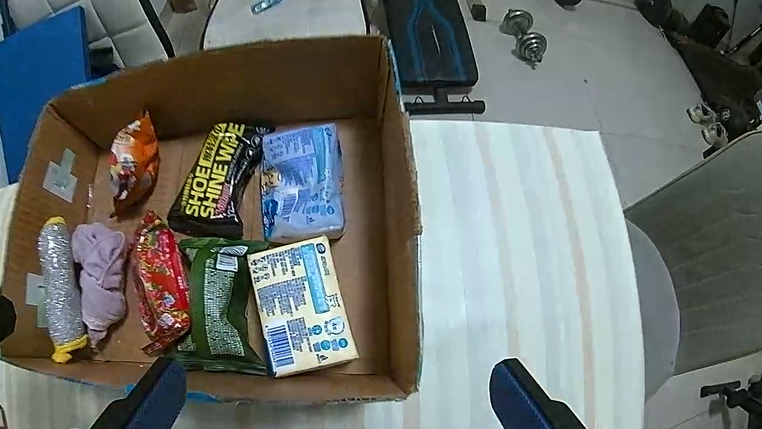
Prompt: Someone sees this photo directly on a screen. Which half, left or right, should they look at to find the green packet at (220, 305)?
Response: left

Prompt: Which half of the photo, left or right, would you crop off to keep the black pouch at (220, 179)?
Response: right

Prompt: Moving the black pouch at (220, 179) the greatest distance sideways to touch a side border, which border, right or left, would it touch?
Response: right

